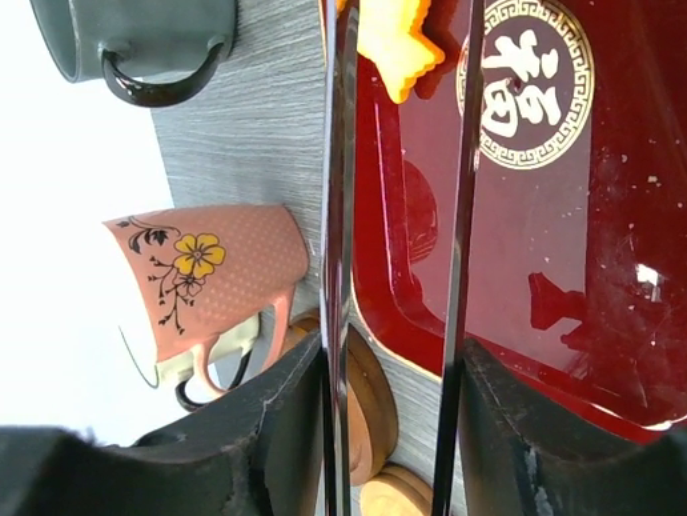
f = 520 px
From the camera's view, which side of the gripper, left or right, is the same side the pink mug located at (207, 266) is on?
left

Pushing the dark red tray located at (621, 212) from its left side in the image, would it travel toward the middle or the edge of the photo?
the edge

